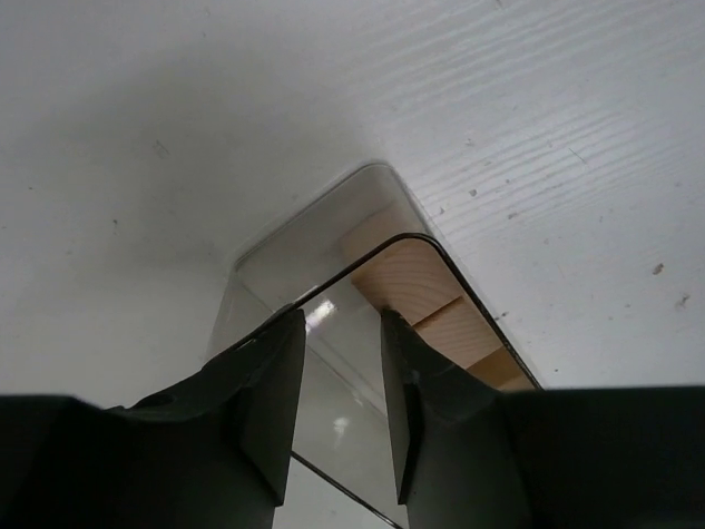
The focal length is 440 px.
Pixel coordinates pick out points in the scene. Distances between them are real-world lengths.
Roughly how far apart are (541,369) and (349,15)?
180 mm

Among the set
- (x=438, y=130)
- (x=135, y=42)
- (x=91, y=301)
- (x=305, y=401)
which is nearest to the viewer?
(x=135, y=42)

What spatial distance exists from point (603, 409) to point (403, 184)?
0.133 metres

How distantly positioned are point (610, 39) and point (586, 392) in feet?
0.495

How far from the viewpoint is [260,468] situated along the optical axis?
0.286ft

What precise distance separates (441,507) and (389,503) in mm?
226

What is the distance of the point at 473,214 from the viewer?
0.551 feet

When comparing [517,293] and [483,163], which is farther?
[517,293]

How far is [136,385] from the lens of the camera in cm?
19.6

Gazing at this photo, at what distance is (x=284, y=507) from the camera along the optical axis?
0.255 meters

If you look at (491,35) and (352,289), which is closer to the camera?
(491,35)

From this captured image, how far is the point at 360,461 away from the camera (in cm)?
24.3

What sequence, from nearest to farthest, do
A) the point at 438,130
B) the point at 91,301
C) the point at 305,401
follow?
the point at 438,130 → the point at 91,301 → the point at 305,401

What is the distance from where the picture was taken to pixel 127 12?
12.5 centimetres

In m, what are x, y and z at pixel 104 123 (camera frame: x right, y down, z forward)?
(-0.079, -0.045, 0.139)

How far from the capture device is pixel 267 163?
15.1 cm

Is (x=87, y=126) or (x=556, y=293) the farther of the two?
(x=556, y=293)

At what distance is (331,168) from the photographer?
0.154 m

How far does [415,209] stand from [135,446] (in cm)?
13.4

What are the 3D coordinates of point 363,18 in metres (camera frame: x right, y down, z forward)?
(0.003, -0.074, 0.131)

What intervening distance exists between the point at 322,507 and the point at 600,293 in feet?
0.644

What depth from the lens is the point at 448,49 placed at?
0.138m

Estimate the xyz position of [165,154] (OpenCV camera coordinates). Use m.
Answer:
(-0.063, -0.037, 0.146)
